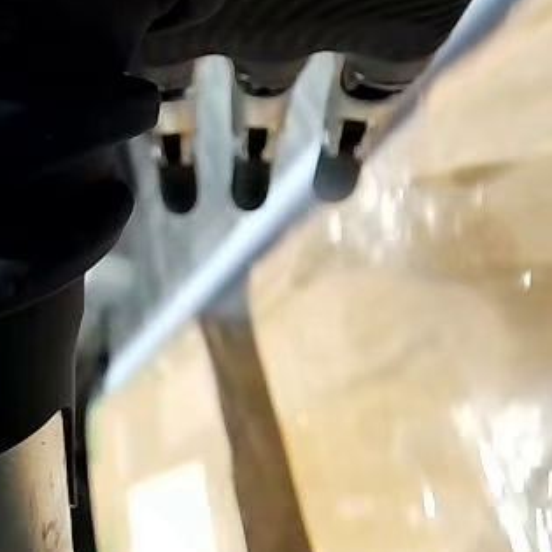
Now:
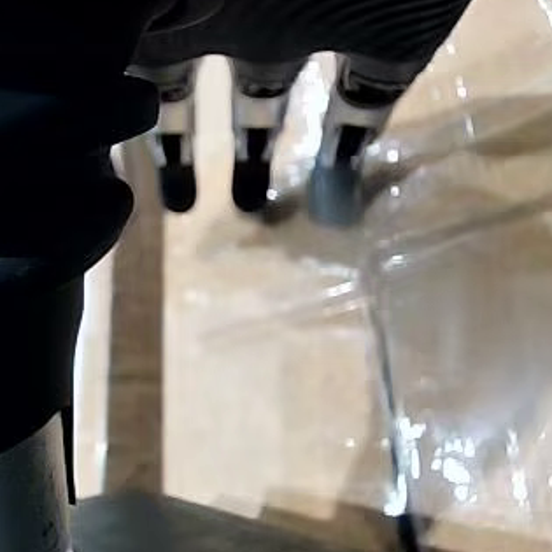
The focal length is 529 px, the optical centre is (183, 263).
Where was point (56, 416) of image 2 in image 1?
on the gripper
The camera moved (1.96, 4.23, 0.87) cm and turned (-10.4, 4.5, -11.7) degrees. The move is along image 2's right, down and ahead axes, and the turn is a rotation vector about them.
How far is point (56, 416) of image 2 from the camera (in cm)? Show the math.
Same point in image 1: it moves with the camera, so can't triangulate
Estimated depth ≈ 6.9 cm
